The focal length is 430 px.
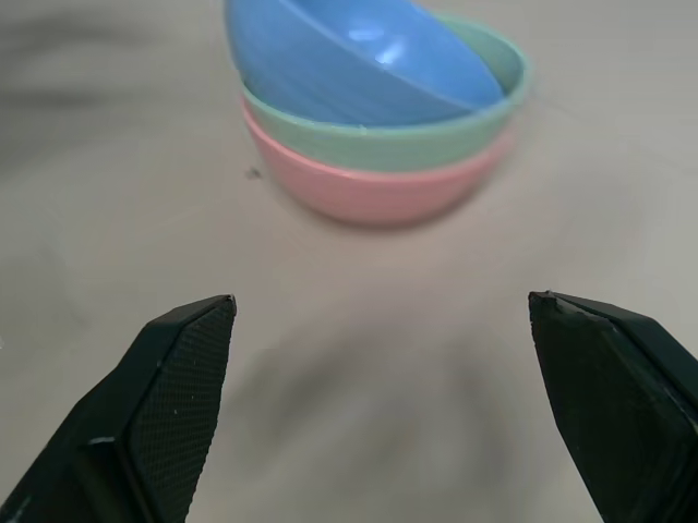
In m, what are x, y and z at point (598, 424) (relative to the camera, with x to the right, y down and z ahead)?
(0.043, 0.027, 0.072)

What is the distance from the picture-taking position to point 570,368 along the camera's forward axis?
81mm

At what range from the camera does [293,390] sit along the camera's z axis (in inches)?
6.17

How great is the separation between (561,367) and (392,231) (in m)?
0.146

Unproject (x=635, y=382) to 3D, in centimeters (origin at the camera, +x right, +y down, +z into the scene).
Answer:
(4.4, 1.8, 6.3)

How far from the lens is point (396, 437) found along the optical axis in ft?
0.481

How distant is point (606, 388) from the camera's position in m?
0.070

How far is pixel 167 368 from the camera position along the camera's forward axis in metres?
0.066

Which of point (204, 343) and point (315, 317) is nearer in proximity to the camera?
point (204, 343)

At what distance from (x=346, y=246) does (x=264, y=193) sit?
0.060m

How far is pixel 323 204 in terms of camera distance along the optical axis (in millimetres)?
212

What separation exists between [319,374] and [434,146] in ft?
0.342

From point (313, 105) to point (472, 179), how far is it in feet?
0.280

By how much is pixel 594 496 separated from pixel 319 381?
4.07 inches

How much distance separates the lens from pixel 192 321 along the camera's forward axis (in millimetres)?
79

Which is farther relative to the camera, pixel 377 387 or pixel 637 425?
pixel 377 387

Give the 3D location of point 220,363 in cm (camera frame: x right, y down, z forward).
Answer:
(-2.6, 2.2, 9.1)

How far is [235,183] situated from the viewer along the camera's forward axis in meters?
0.243

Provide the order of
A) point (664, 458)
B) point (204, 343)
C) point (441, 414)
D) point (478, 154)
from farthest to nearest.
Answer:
point (478, 154)
point (441, 414)
point (204, 343)
point (664, 458)

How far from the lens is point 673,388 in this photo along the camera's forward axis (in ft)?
0.197

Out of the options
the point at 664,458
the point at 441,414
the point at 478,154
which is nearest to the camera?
the point at 664,458

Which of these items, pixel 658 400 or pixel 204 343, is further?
pixel 204 343

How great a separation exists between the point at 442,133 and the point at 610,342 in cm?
12.6
